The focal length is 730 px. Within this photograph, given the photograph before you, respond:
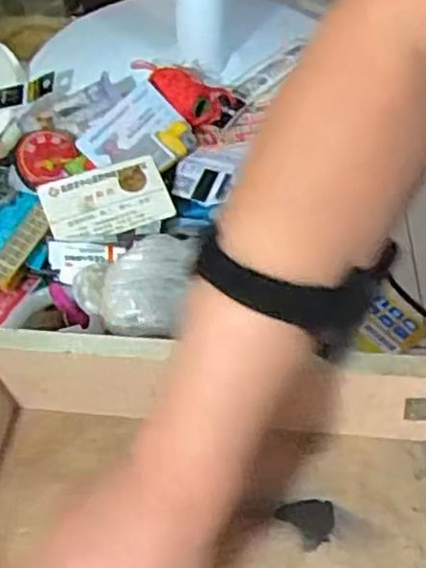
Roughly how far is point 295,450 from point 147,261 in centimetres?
15.6

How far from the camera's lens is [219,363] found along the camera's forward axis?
32.2cm

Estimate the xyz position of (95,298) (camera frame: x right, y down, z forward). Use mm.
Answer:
(-77, 10, 482)

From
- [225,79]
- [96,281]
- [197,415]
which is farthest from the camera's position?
[225,79]

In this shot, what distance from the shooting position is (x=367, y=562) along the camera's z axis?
1.385 ft

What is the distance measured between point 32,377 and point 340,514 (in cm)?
21.3

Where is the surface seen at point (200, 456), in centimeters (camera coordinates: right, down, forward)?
(-0.6, 7.8, 32.9)

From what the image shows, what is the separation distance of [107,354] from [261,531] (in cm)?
14.3

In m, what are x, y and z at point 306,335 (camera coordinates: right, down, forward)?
(0.040, 0.022, 0.313)

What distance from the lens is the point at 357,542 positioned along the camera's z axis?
43.0cm

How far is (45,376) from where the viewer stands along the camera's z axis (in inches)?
18.38

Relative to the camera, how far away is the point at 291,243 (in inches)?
11.68

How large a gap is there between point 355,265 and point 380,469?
201mm

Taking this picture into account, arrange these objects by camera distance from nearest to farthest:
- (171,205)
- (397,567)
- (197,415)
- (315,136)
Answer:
(315,136) < (197,415) < (397,567) < (171,205)

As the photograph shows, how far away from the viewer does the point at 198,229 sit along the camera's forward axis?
566 millimetres

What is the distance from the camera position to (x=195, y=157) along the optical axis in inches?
22.93

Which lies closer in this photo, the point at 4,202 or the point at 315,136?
the point at 315,136

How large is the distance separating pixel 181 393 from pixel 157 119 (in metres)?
0.30

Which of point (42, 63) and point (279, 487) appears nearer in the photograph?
point (279, 487)

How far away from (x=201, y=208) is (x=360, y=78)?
0.30 m

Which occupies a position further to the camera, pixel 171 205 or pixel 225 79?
pixel 225 79

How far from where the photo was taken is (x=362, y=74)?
268 millimetres

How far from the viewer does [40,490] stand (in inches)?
18.49
